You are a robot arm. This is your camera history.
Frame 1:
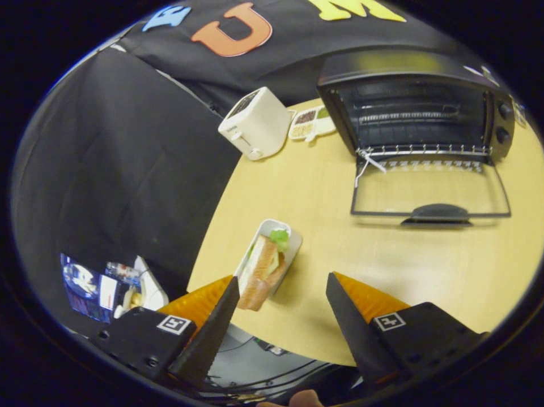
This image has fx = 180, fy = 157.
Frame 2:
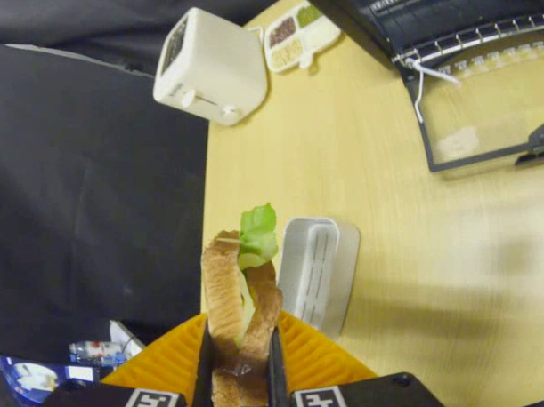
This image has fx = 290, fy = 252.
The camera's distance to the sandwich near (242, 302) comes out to 12 cm.
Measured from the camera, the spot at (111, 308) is 75 cm away.
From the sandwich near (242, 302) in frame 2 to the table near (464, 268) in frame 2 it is 20 cm.
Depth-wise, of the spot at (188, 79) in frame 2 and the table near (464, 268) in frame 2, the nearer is the table near (464, 268) in frame 2.
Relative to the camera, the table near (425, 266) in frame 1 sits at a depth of 16 cm.
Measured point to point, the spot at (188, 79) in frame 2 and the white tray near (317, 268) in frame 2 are 32 cm apart.
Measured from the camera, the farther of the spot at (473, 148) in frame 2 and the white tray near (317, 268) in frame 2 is the white tray near (317, 268) in frame 2.
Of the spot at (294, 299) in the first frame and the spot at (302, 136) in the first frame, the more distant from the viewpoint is the spot at (302, 136) in the first frame.
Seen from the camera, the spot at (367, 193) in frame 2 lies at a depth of 29 cm.
